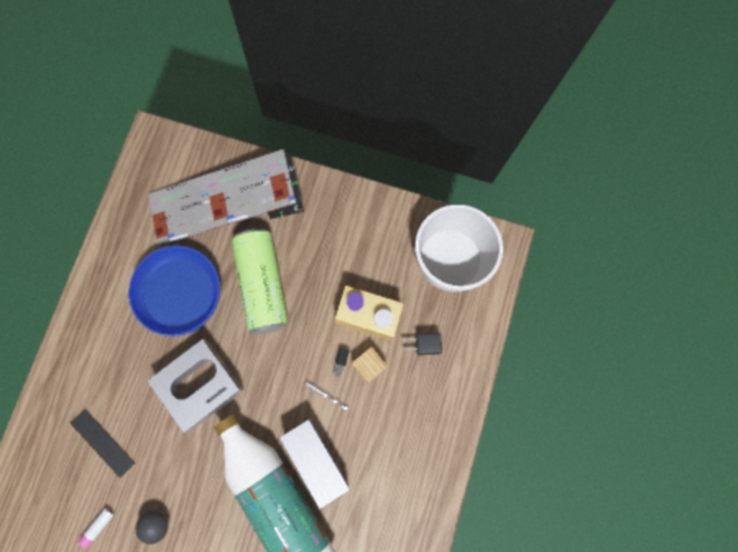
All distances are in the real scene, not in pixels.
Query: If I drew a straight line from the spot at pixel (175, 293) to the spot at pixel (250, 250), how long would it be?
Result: 12.6cm
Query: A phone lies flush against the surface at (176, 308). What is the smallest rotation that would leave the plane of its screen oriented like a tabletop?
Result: 0 deg
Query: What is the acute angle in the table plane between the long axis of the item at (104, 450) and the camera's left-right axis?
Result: 44 deg
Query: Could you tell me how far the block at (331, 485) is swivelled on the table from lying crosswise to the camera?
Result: 58 deg
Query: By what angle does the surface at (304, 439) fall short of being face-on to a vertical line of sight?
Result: 1 deg
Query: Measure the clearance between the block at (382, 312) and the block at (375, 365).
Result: 1.9cm
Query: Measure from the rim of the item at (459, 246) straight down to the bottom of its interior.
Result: 7.4cm
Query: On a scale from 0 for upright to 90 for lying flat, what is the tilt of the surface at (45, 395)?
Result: 90 deg
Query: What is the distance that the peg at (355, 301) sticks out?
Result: 1.3cm
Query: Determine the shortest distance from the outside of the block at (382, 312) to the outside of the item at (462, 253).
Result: 4.5cm
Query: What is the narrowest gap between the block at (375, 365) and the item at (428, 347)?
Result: 3.1cm
